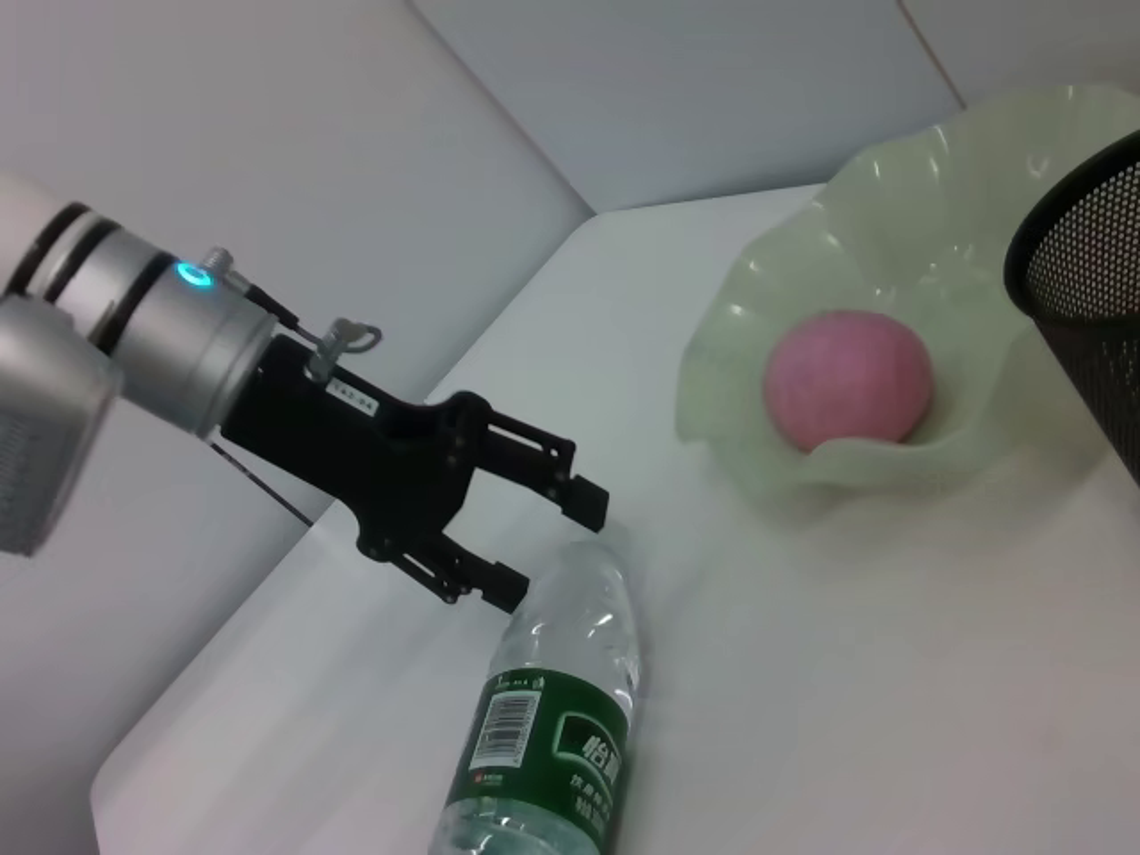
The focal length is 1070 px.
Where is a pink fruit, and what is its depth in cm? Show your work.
Location: (850, 378)
Edge pixels: (763, 388), (931, 368)
Size in pixels = √((931 − 763)² + (388 − 368)²) = 169 px
Actual size ≈ 6.5 cm
Depth = focal length × actual size ÷ size in pixels = 1070 × 6.5 ÷ 169 = 41.2 cm
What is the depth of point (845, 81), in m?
0.59
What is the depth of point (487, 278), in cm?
90.3
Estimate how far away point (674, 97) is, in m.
0.71
